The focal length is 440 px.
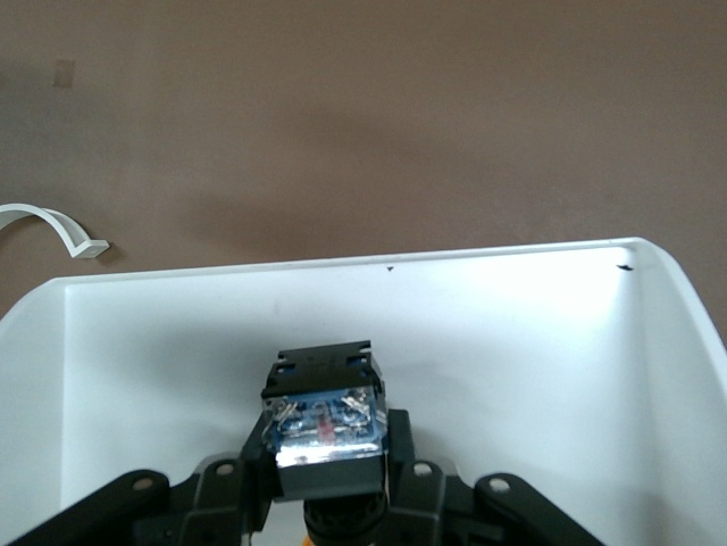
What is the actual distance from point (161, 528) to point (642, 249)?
0.17 meters

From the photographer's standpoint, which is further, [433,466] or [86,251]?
[86,251]

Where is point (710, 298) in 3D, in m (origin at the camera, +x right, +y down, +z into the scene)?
(0.273, 0.019, 0.346)

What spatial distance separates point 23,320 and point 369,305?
0.16 meters

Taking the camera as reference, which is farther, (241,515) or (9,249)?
(9,249)

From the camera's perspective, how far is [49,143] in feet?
1.49

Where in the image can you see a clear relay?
[324, 427]

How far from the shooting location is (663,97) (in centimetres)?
35.8

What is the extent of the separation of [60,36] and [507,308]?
0.54 meters

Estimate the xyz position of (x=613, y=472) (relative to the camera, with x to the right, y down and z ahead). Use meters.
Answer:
(0.095, 0.076, 0.166)

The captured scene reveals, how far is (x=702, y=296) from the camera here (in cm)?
34.7

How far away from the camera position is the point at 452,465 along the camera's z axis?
17.3 cm

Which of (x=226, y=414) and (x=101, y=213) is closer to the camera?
(x=226, y=414)

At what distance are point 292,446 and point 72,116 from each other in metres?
0.48

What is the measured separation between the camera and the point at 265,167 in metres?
0.41

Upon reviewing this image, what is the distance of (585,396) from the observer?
169mm

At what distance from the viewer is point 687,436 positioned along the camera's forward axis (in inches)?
5.67

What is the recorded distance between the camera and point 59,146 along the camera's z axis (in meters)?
0.45
